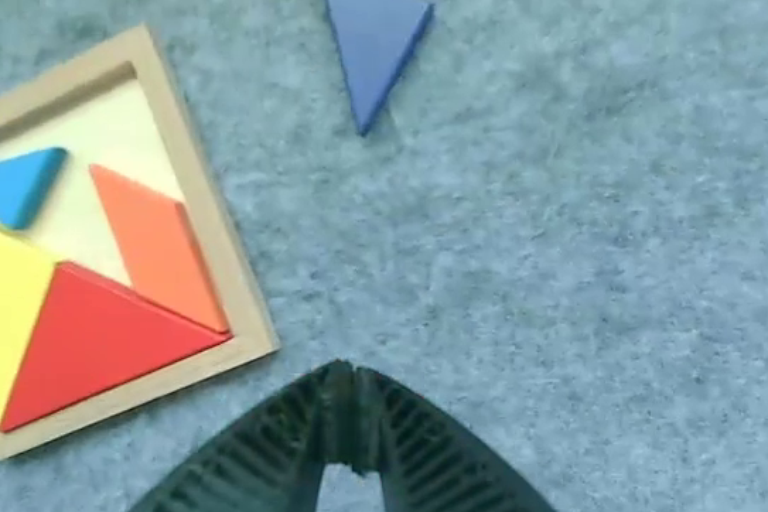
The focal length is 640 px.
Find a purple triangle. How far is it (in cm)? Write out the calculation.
Location: (372, 27)
Opposite edges: (334, 35), (431, 11)
Apparent size = sqrt((431 - 334)**2 + (35 - 11)**2) = 100 px
True size ~ 3.3 cm
Distance = focal length * true size / apparent size = 640 * 3.3 / 100 = 21.1 cm
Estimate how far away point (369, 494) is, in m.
0.228
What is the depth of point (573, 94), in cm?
21.1
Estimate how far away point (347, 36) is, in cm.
21.0
